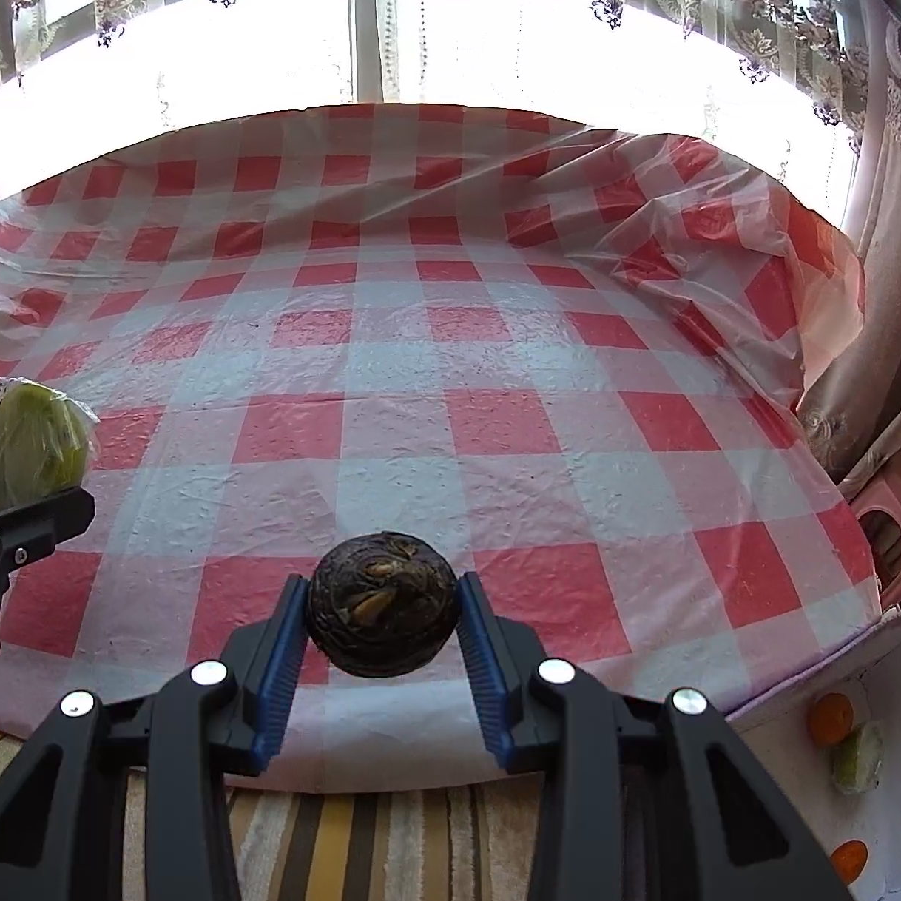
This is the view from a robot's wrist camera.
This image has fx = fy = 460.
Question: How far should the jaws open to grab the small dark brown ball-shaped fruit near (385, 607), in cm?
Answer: Roughly 3.7 centimeters.

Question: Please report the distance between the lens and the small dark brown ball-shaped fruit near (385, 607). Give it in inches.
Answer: Looks like 4.1 inches.

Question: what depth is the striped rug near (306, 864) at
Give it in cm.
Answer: The striped rug near (306, 864) sits about 10.1 centimeters away.

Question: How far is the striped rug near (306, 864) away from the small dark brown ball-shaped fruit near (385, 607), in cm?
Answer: ~9.3 centimeters

